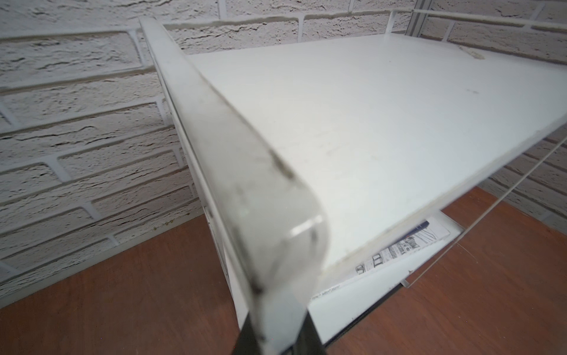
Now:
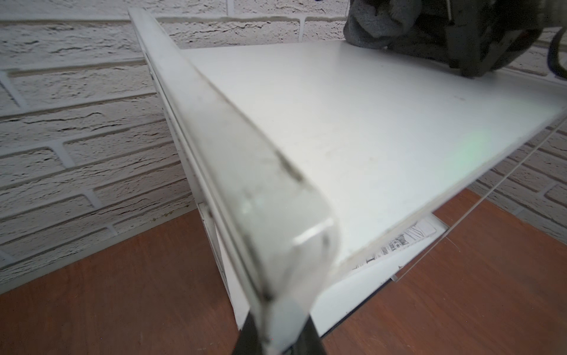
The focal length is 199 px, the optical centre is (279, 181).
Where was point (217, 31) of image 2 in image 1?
[210, 36]
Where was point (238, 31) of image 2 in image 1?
[232, 34]
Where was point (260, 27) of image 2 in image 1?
[256, 29]
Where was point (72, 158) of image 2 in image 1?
[68, 172]
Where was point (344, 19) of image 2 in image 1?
[347, 15]
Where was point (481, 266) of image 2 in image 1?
[502, 279]
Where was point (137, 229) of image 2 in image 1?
[137, 239]
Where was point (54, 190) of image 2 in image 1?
[52, 204]
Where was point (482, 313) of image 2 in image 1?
[503, 334]
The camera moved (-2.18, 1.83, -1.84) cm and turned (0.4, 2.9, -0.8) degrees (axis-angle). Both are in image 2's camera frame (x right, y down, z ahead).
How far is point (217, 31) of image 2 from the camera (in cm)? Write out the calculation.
In image 1: (210, 36)
Lens distortion: small, but non-square pixels can throw off triangulation
Depth ≈ 35.4 cm
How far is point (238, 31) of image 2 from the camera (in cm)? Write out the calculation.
In image 1: (232, 34)
Lens distortion: small, but non-square pixels can throw off triangulation
Depth ≈ 37.1 cm
